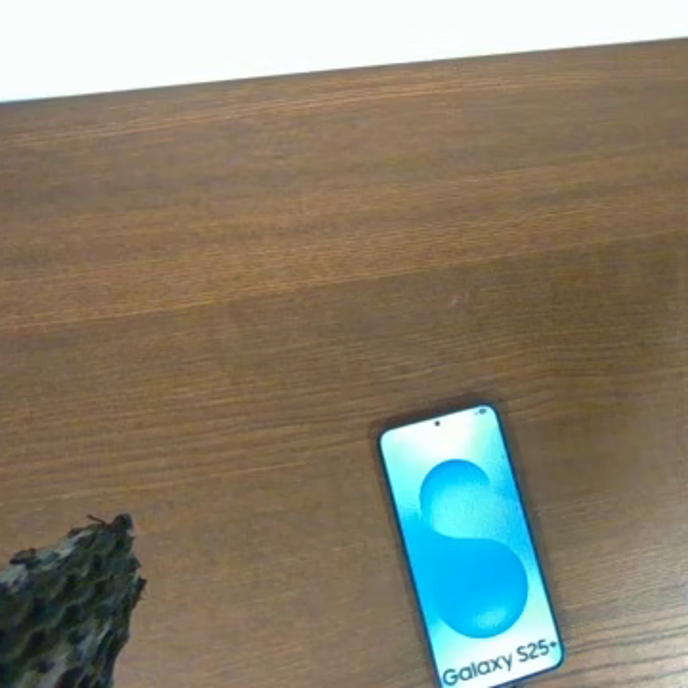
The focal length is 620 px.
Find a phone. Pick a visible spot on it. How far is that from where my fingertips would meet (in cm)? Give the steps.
Where the fingertips would meet: pixel (427, 565), depth: about 9.5 cm
Phone: pixel (463, 526), depth: about 36.4 cm
Ahead = object depth - fingertip depth = 36.4 - 9.5 = 26.9 cm
Right of the fingertips: about 1.9 cm
Down from the fingertips: about 7.2 cm
Distance = sqrt(ahead^2 + right^2 + down^2) = sqrt(26.9^2 + 1.9^2 + 7.2^2) = 27.9 cm
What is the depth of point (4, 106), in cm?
38.7
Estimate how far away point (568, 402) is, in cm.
39.5
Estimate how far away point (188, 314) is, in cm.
37.7
